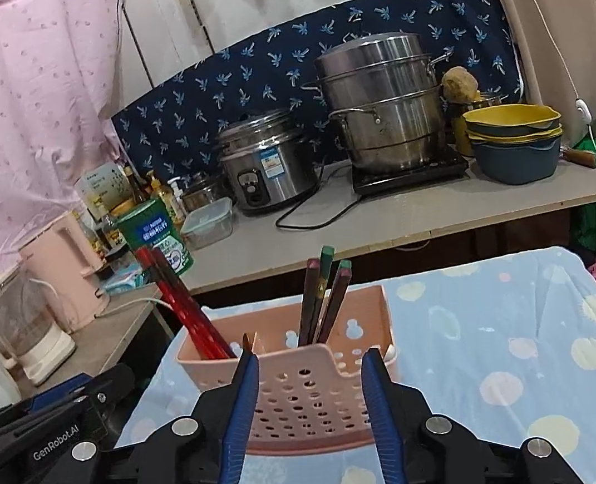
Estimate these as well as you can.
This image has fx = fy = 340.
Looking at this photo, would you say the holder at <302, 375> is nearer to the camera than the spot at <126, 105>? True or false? True.
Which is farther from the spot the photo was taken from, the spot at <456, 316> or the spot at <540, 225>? The spot at <540, 225>.
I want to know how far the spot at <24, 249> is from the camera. 591 mm.
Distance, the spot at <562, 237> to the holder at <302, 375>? 758 mm.
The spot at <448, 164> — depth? 734 mm.
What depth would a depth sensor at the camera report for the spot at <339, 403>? 272 mm.
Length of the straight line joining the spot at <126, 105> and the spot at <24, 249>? 857 mm.
